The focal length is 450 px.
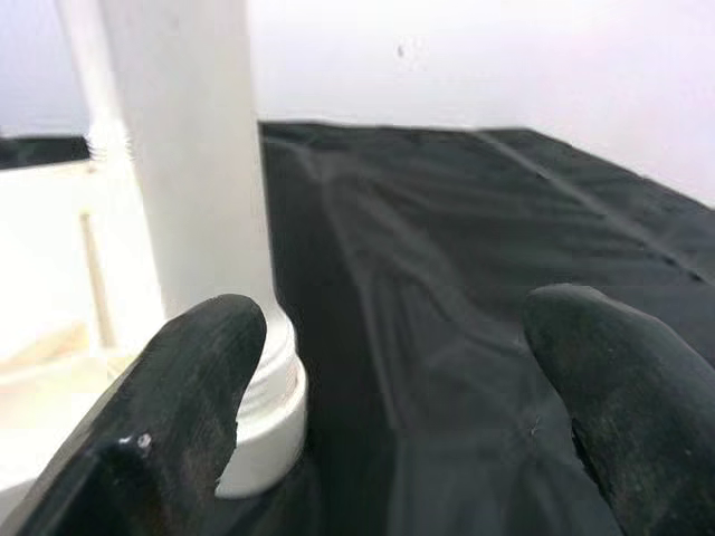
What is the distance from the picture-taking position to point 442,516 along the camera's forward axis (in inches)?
5.58

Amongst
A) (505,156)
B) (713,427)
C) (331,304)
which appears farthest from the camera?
(505,156)

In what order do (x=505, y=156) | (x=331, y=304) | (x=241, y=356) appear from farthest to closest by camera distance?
(x=505, y=156) → (x=331, y=304) → (x=241, y=356)

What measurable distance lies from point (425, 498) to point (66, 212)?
315 mm

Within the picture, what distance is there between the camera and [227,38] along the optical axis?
0.119m

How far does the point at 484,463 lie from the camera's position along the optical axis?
0.519 feet

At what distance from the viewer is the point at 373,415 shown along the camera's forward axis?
17.4cm

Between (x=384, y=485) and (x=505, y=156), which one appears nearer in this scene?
(x=384, y=485)

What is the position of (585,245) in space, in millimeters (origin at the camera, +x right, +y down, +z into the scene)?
(163, -9, 321)

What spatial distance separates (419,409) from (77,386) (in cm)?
13.5

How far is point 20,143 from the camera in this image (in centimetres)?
49.1

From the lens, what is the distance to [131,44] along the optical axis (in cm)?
11.1

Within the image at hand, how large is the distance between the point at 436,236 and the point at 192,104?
21.9 centimetres

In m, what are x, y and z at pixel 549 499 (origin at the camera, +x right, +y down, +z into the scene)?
(0.064, 0.080, 0.148)

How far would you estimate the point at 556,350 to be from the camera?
0.087 metres

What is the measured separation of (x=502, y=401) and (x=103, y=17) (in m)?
0.182

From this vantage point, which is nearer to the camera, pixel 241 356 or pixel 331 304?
pixel 241 356

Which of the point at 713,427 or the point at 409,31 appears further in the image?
the point at 409,31

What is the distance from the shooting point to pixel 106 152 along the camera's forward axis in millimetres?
376

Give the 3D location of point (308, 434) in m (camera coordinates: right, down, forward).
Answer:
(-0.019, 0.071, 0.182)

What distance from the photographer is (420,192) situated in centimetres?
38.8

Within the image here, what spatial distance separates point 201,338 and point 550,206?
0.369 m
